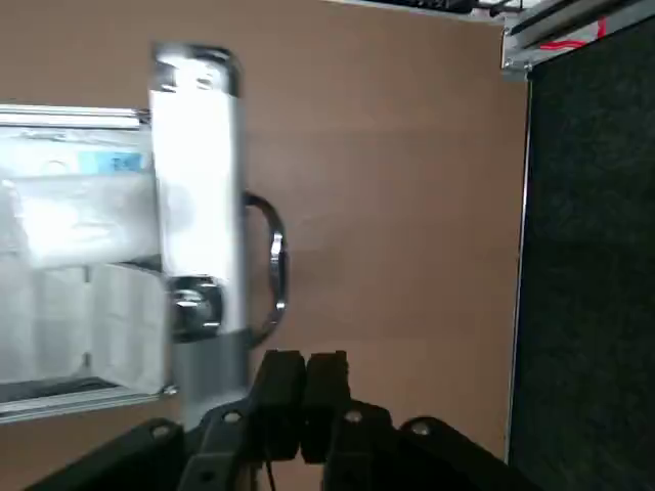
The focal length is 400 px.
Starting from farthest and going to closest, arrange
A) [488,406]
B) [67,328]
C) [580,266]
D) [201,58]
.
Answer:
[488,406], [580,266], [67,328], [201,58]

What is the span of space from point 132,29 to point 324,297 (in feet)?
1.197

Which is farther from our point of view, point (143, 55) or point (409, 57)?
point (409, 57)

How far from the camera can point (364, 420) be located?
0.328ft

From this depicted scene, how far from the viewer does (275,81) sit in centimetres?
45.4

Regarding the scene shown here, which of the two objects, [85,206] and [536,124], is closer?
[85,206]

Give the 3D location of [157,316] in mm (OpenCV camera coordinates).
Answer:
(-143, 55, 324)

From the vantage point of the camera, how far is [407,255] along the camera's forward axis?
53.1 centimetres

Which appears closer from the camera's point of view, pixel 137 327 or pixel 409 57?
pixel 137 327

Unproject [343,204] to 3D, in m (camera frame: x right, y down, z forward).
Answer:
(0.016, -0.057, 0.496)

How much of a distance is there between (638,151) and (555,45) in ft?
0.636

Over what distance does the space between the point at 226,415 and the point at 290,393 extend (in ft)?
0.064

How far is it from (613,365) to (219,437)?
576 mm

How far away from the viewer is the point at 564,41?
1.825 feet

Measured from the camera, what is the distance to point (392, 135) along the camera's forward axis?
503mm

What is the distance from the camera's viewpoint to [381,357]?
0.540m

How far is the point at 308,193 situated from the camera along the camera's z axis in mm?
482

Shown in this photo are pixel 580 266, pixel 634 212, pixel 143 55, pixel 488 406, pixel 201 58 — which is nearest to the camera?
pixel 201 58

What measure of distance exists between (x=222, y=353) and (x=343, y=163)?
340 millimetres

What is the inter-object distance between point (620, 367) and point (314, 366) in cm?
53.0

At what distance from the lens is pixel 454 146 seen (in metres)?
0.531

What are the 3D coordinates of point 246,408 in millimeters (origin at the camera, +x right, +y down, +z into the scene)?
(-23, 43, 107)

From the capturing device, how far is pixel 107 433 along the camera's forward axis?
1.479 feet
